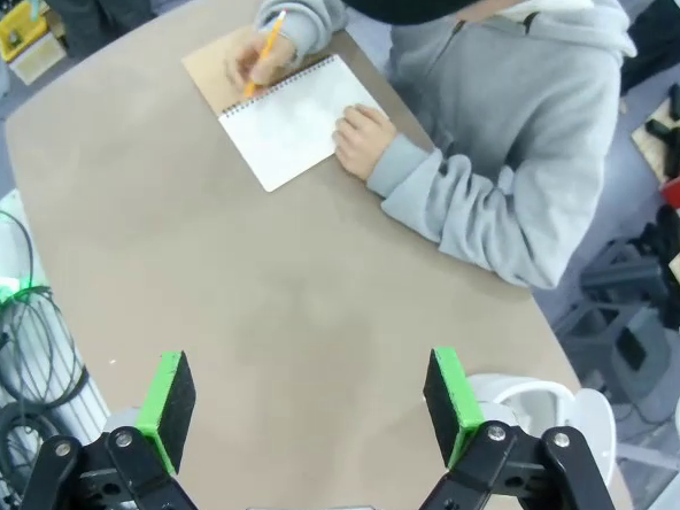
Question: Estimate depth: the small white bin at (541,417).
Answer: 44.8 cm

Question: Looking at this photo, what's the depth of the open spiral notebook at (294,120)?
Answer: 58.0 cm

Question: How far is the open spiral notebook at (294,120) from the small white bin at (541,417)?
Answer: 52.2 cm

